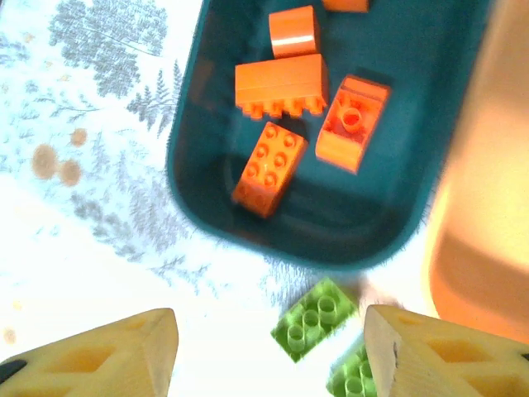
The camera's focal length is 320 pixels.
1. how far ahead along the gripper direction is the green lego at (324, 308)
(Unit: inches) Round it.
~4 inches
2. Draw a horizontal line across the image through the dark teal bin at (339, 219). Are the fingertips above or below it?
Below
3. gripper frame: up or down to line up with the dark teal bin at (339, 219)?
Down
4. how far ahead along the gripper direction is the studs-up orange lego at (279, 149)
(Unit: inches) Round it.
~6 inches
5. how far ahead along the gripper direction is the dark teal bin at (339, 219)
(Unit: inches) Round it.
~6 inches
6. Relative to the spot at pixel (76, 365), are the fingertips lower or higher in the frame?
Higher
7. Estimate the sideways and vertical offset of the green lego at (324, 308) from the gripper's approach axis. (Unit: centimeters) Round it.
Right 4 centimeters and down 10 centimeters
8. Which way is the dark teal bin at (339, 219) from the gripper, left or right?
Right
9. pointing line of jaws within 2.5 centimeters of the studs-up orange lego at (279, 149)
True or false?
True
